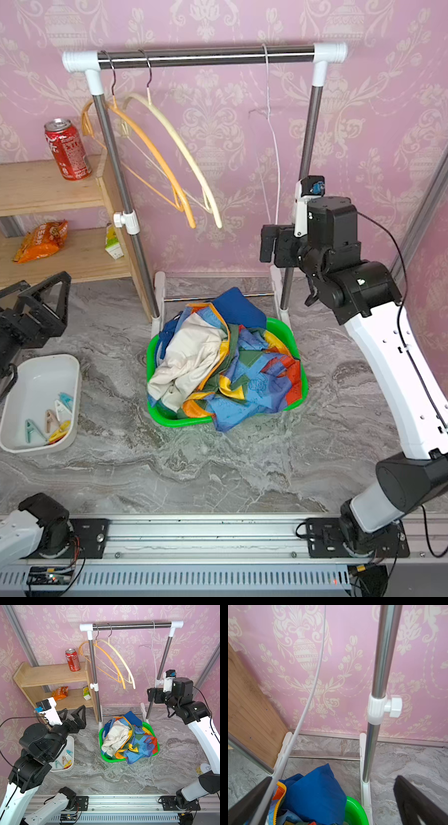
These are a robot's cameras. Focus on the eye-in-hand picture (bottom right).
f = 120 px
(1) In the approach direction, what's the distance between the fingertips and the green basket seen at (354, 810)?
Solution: 0.141 metres
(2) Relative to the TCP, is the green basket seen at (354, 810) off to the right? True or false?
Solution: true
